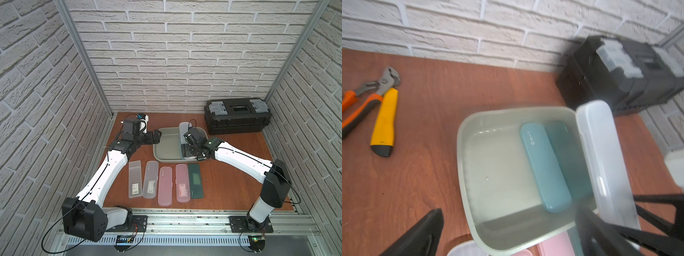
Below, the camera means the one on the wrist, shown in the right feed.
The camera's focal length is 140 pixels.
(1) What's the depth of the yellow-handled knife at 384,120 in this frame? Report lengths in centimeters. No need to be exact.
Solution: Maybe 30 centimeters.
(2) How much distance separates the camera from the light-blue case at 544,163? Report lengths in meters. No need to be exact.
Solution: Roughly 0.36 meters.
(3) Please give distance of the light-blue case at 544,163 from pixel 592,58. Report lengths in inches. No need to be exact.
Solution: ~12 inches
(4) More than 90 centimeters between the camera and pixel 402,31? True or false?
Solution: False
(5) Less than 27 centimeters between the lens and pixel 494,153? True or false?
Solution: False
